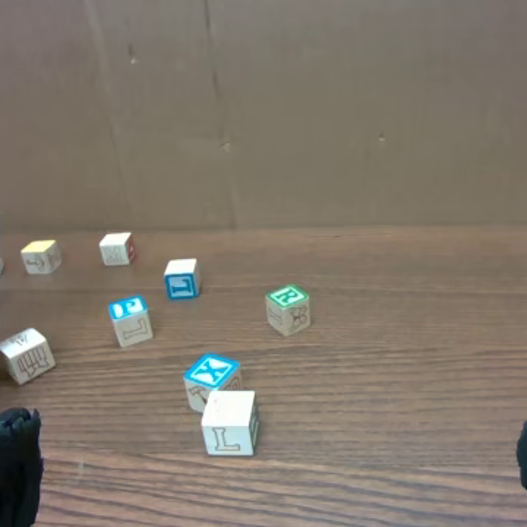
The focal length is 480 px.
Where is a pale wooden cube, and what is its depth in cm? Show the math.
Location: (230, 416)
Opposite edges: (229, 391), (229, 454)
Size in pixels = 454 - 391 = 63 px
Actual size ≈ 3.9 cm
Distance = focal length * actual size / size in pixels = 480 * 3.9 / 63 = 29.7 cm
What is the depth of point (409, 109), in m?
0.553
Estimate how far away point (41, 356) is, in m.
0.390
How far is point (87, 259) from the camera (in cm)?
58.8
